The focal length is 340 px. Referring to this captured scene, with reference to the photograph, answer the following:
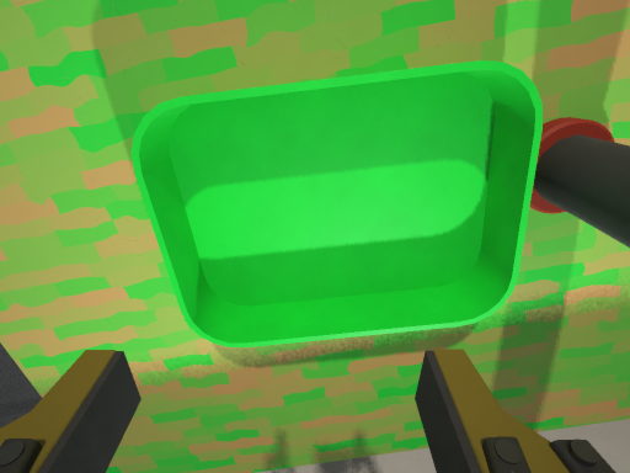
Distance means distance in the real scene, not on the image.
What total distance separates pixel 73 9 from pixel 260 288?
0.30 meters

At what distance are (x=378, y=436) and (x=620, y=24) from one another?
547mm

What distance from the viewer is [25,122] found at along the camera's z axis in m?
0.31

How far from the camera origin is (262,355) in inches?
17.11

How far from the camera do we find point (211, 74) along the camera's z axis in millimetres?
299

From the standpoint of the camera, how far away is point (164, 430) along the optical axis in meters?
0.49

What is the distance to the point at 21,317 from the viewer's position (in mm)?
403

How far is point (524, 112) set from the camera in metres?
0.27

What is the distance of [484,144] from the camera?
0.33 meters

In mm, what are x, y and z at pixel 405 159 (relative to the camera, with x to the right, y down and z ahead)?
(87, -74, 330)

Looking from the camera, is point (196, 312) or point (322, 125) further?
point (196, 312)

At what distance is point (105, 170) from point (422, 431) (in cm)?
53.2

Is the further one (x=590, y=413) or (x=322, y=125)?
(x=590, y=413)

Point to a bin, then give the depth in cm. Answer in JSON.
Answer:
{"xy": [342, 201], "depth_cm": 34.7}

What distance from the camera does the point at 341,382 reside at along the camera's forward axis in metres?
0.46

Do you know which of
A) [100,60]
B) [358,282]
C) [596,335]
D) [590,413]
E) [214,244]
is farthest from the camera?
[590,413]

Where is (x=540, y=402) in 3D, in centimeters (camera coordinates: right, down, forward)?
(31.8, 23.3, 48.0)

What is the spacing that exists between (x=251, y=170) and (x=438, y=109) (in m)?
0.18
